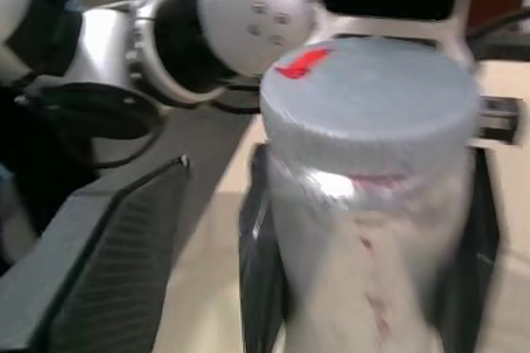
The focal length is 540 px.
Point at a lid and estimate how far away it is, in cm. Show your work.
Pixel: (350, 106)
Opposite edges: (261, 107), (478, 107)
Apparent size = 478 - 261 = 217 px
Actual size: about 4.0 cm
Depth = focal length * actual size / apparent size = 540 * 4.0 / 217 = 10.0 cm
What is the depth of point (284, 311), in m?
0.113
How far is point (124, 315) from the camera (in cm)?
7.0
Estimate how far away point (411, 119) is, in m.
0.091
